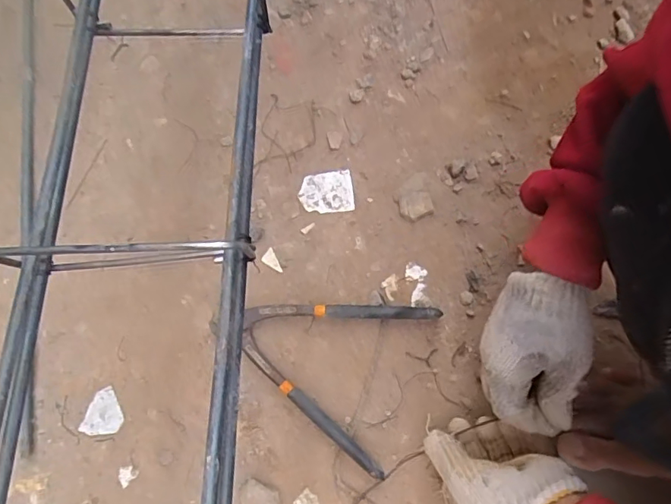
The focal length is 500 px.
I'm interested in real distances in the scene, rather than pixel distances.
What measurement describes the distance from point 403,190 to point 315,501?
32.8cm

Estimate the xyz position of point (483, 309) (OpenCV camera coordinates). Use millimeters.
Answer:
(151, 58, 511)

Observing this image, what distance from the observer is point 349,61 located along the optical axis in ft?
2.016

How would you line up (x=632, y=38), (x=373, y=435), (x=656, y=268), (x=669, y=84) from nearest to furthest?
1. (x=669, y=84)
2. (x=656, y=268)
3. (x=373, y=435)
4. (x=632, y=38)

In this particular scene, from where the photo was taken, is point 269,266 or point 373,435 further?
point 269,266

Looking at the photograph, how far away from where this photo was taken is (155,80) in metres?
0.615

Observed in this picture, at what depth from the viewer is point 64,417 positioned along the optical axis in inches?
19.69

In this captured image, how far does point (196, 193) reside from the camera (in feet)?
1.860

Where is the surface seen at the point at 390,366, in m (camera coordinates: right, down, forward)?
(0.055, 0.113, 0.497)

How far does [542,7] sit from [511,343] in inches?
17.81

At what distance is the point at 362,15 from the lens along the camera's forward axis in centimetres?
62.4

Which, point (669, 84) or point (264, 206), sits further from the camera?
point (264, 206)

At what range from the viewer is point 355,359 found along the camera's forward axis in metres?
0.501

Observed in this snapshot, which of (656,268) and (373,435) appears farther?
(373,435)

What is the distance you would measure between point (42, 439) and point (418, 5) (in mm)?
647

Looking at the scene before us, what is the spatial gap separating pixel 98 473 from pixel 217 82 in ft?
1.456

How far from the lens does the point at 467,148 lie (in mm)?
566

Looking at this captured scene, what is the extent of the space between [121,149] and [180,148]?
0.069 m

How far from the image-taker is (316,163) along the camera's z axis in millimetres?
569

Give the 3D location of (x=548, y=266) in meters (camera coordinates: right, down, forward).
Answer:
(0.151, 0.011, 0.357)

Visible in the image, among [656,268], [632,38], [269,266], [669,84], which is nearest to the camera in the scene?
[669,84]

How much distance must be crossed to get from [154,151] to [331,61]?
0.238 metres

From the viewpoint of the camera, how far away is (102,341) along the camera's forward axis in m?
0.523
